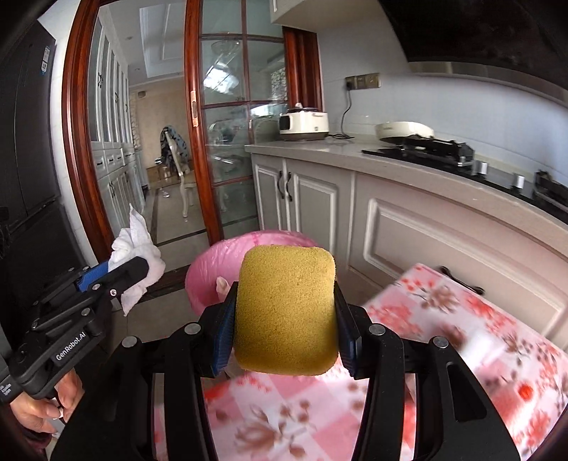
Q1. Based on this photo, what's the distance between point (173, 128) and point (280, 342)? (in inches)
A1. 109.5 in

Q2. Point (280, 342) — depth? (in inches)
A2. 3.6 in

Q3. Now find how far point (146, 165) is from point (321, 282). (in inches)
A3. 233.9 in

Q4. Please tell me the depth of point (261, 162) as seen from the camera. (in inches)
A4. 42.7 in

